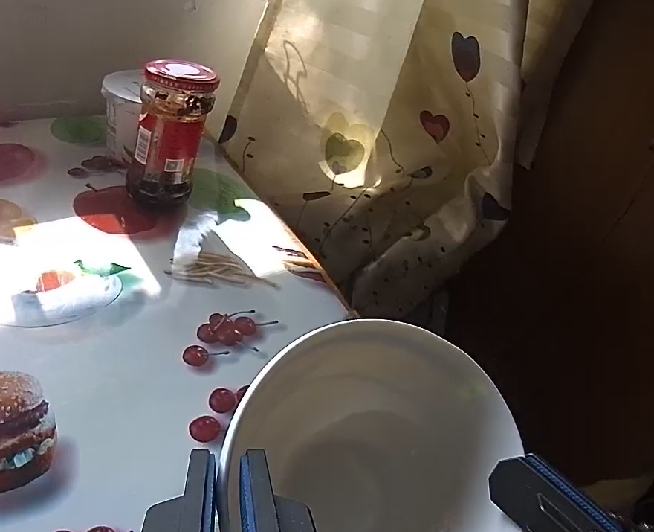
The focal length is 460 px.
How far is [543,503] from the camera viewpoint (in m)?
0.12

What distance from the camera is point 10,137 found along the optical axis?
16.37 inches

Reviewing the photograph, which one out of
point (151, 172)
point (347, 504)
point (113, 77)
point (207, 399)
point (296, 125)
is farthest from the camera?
point (296, 125)

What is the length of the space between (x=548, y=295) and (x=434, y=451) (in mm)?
846

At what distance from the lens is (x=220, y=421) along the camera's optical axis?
0.879 ft

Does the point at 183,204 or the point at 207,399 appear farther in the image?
the point at 183,204

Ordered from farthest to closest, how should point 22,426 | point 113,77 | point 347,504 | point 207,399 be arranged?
point 113,77 > point 207,399 > point 22,426 > point 347,504

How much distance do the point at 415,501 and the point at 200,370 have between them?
0.601 feet

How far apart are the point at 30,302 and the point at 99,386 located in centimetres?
8.8

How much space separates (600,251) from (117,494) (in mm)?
913

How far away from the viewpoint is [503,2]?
0.42 metres

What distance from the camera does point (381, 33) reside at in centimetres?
46.4

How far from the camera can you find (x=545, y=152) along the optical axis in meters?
0.85

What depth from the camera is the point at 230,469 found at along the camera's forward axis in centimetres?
10.7

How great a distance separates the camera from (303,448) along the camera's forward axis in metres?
0.15

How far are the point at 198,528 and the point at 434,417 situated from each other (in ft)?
0.35

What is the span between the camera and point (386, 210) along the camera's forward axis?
617 millimetres

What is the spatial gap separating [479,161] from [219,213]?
364 mm

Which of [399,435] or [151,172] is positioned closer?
[399,435]

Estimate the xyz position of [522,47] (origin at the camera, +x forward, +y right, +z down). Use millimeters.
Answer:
(435, 227, -246)

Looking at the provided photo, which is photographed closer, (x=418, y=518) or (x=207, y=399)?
(x=418, y=518)

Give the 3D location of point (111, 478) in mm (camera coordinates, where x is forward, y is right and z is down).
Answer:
(209, -115, 114)

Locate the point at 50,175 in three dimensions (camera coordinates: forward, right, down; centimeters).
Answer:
(38.8, -26.5, -10.1)
